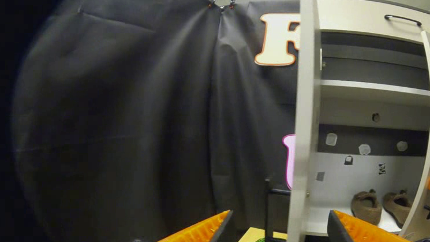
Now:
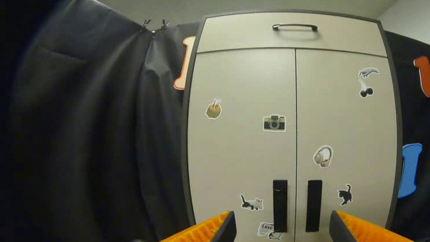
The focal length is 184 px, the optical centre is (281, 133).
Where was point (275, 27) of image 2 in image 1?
[387, 17]
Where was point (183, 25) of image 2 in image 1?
[256, 2]
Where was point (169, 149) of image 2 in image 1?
[249, 127]
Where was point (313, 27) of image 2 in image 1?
[418, 22]
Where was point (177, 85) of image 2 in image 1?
[260, 60]
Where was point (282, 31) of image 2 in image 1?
[394, 22]
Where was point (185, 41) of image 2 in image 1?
[263, 18]
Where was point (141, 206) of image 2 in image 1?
[209, 187]
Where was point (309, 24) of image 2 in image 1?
[414, 19]
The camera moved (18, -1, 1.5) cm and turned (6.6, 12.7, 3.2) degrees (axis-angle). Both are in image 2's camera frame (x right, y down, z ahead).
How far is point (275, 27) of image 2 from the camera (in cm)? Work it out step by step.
Match in image 1: (387, 17)
Lens distortion: too large to triangulate
Estimated depth ≈ 38.2 cm
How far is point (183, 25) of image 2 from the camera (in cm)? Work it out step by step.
Match in image 1: (256, 2)
Lens distortion: too large to triangulate
Estimated depth ≈ 67.6 cm
